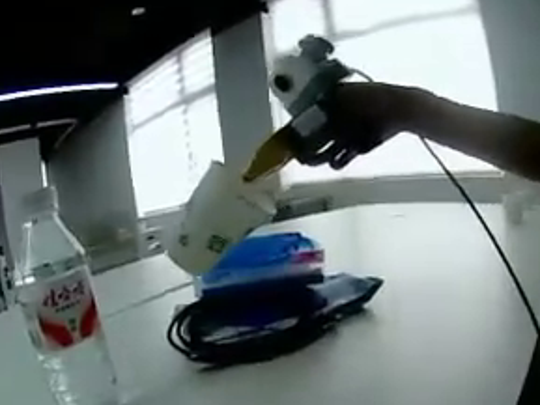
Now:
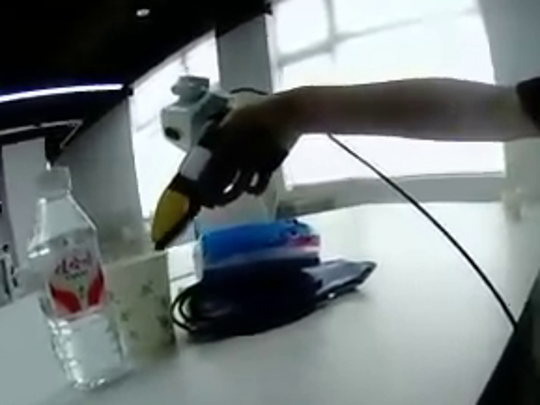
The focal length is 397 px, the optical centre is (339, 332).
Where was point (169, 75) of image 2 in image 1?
[166, 72]
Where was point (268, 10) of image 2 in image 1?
[264, 8]
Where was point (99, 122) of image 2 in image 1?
[95, 121]
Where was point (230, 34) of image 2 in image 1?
[226, 33]
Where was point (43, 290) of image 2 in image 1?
[32, 322]
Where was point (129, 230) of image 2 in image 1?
[125, 231]
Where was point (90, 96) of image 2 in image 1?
[85, 95]
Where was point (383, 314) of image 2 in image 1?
[393, 334]
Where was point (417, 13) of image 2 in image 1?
[415, 13]
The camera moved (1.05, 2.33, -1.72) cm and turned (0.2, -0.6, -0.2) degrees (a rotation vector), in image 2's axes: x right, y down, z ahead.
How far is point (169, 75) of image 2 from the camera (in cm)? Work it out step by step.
Same point in image 1: (166, 72)
Lens distortion: too large to triangulate
Depth by eye ≈ 332.2 cm
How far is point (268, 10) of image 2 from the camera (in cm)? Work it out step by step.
Same point in image 1: (264, 8)
Lens distortion: too large to triangulate
Depth by eye ≈ 245.8 cm
